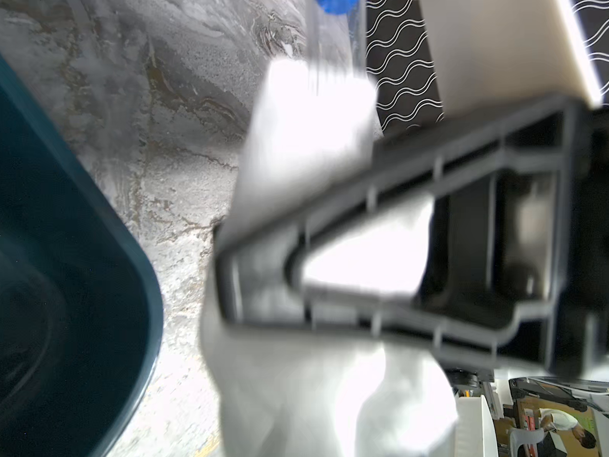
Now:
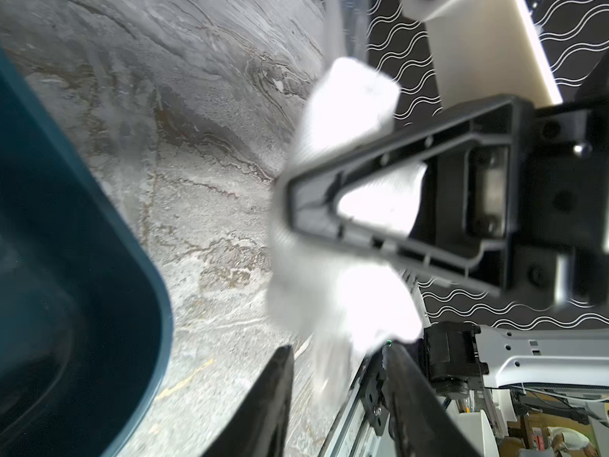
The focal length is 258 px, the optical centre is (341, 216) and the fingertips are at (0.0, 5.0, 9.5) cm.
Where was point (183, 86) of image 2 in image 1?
[180, 41]
